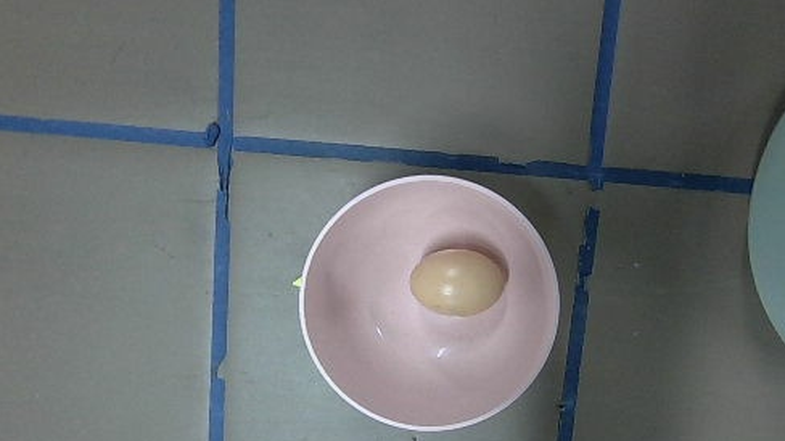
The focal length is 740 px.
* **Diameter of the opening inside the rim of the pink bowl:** 13.9 cm
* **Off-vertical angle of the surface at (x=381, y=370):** 20°
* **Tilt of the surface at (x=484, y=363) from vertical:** 26°
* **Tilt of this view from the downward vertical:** 8°
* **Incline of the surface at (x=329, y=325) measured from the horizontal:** 72°
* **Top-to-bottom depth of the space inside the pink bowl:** 6.4 cm
